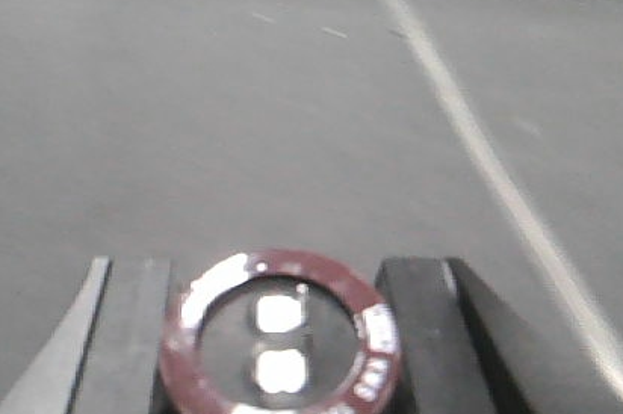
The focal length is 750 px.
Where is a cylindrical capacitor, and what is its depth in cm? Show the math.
Location: (282, 352)
Edges: (161, 373), (398, 373)
Span in the image = 398 - 161 = 237 px
Actual span ≈ 2.8 cm
Distance from the camera = focal length · actual span / span in the image = 750 · 2.8 / 237 = 8.9 cm
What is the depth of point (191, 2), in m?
0.956
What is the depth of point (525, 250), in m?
0.643
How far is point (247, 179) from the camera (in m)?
0.679
